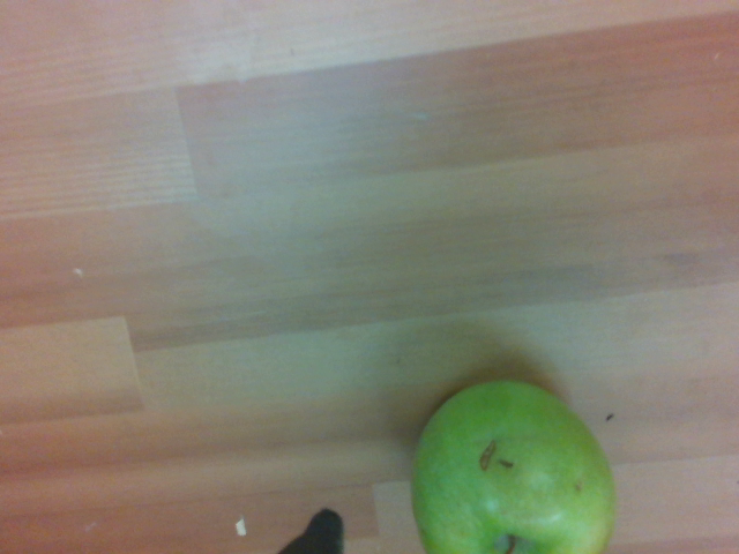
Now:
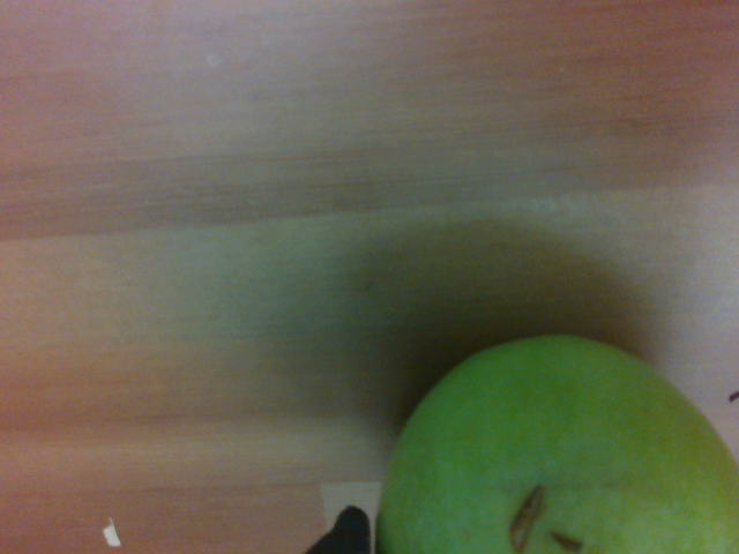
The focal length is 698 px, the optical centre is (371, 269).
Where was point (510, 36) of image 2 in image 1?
[465, 233]
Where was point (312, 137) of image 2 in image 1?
[367, 283]
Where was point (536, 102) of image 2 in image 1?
[480, 263]
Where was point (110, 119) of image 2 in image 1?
[264, 278]
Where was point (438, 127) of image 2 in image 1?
[432, 276]
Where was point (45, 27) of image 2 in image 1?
[235, 235]
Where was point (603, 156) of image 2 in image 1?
[517, 288]
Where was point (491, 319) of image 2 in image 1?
[466, 377]
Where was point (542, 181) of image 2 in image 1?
[487, 302]
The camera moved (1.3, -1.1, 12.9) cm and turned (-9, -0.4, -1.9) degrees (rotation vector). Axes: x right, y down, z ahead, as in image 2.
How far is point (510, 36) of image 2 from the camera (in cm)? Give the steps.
Same point in image 1: (465, 233)
Lens distortion: small
Corrected for the turn = (465, 233) rotated by (9, 0.4, 1.9) degrees = (475, 124)
Disparity in y = 124 − 36 = 88 px
Pixels from centre = 124 − 269 = -145 px
Depth = (focal length × move down − pixels from centre × move ahead) ÷ disparity = (698 × (-1.1) − (-145) × 12.9) ÷ 88 = (-767.8 − (-1870.5)) ÷ 88 = 1102.7 ÷ 88 = 12.5 cm
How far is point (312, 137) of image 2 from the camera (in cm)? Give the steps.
Same point in image 1: (367, 283)
Lens distortion: small
Corrected for the turn = (367, 283) rotated by (9, 0.4, 1.9) degrees = (373, 173)
Disparity in x = 373 − 312 = 61 px
Pixels from centre = 373 − 371 = 2 px
Depth = (focal length × move right − pixels from centre × move ahead) ÷ disparity = (698 × 1.3 − 2 × 12.9) ÷ 61 = (907.4 − 25.8) ÷ 61 = 881.6 ÷ 61 = 14.5 cm
